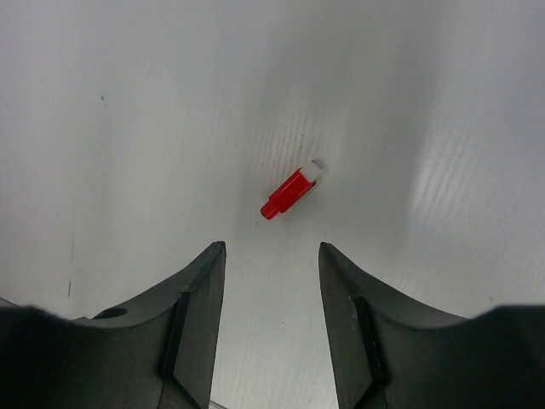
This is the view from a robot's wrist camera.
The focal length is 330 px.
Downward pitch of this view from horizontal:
67 degrees
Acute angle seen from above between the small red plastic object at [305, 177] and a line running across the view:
45 degrees
